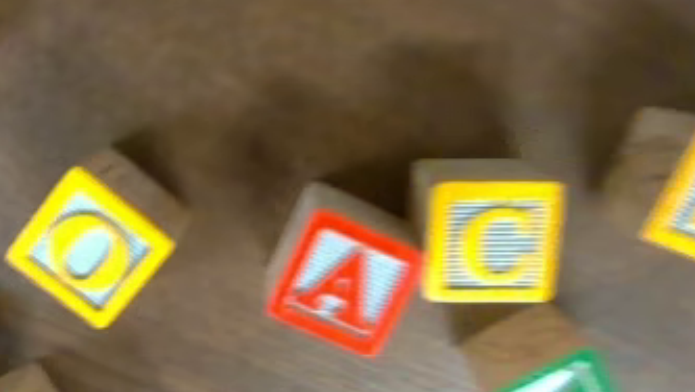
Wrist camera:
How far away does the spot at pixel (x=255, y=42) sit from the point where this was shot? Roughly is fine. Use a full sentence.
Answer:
The depth of the spot at pixel (x=255, y=42) is 0.18 metres.
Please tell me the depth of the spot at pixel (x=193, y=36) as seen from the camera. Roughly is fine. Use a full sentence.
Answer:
Judging by eye, the spot at pixel (x=193, y=36) is 0.18 metres from the camera.
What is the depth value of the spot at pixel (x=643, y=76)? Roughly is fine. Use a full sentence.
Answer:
The spot at pixel (x=643, y=76) lies at roughly 0.19 metres from the camera.
